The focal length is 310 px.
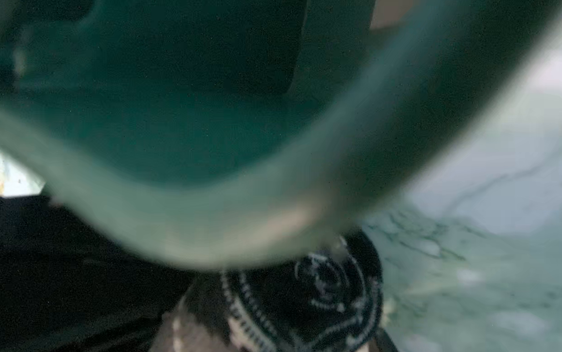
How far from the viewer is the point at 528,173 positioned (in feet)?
0.246

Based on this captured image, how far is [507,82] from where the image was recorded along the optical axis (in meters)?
0.076

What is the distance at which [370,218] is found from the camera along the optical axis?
0.099m

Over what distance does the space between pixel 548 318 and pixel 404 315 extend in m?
0.037

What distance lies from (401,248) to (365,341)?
0.099 ft

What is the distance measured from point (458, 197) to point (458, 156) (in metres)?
0.011

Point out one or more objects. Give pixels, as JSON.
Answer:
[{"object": "socks", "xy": [299, 311]}]

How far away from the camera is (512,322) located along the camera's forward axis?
80 mm

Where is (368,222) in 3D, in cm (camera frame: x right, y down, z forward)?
(3.0, 1.4, 10.0)

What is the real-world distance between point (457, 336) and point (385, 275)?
0.083ft

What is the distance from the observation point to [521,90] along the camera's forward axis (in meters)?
0.074

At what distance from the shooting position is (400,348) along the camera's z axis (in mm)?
98

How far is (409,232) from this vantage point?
9.3 centimetres

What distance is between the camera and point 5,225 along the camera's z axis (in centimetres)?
7.9

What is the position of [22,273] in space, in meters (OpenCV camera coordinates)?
(-0.054, 0.019, 0.070)
